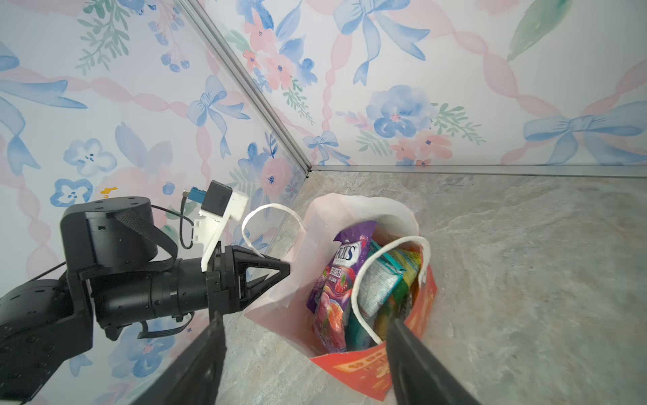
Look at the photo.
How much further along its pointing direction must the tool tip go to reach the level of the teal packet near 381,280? 148 mm.
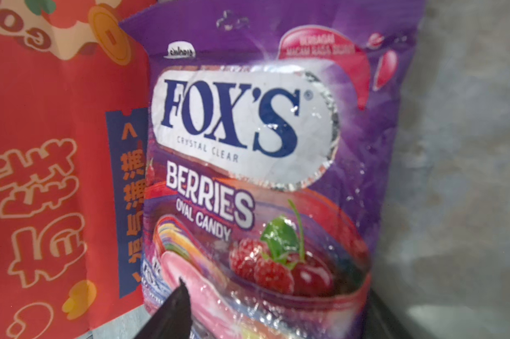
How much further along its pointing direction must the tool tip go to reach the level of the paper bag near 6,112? 37 mm.
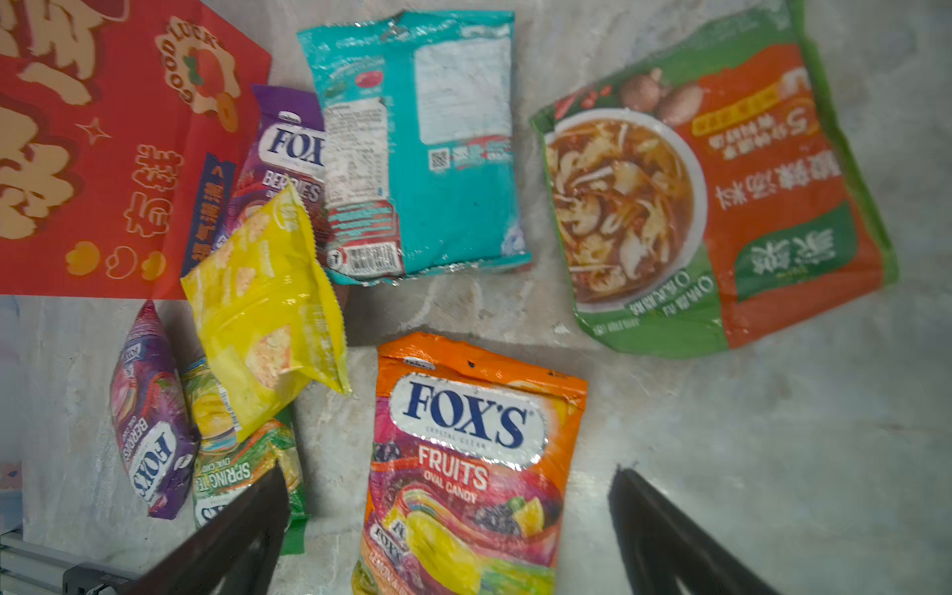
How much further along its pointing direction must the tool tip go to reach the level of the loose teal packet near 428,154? 148 mm.
